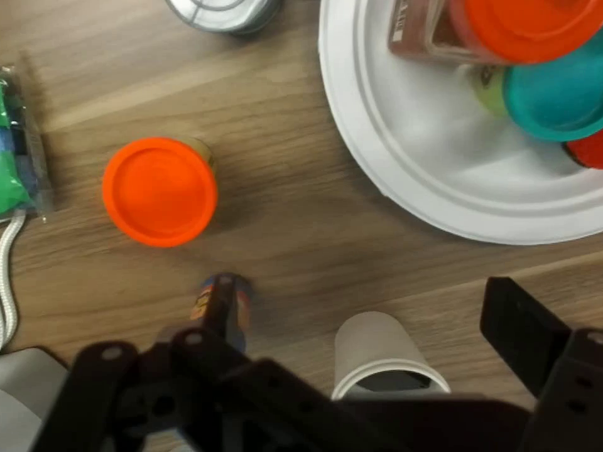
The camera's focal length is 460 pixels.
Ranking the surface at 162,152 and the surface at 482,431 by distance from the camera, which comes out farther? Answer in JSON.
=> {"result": "surface at 162,152"}
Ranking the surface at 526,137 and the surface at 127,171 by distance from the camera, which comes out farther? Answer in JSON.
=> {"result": "surface at 526,137"}
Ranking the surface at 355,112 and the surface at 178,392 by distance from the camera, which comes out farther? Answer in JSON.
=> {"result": "surface at 355,112"}
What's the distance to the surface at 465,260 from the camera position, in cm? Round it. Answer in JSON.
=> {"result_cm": 28}
